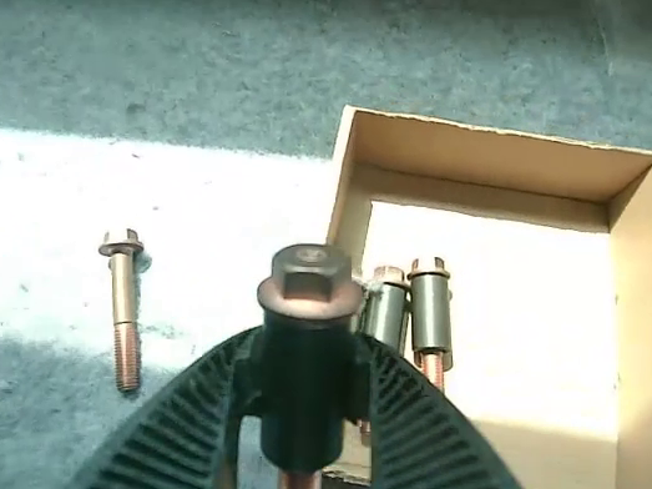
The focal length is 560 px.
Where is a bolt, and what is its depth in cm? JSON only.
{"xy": [120, 246], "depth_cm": 26.1}
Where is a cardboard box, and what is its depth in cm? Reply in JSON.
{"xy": [550, 230], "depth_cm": 28.9}
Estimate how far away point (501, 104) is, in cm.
32.4
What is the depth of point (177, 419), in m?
0.09
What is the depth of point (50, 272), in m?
0.27
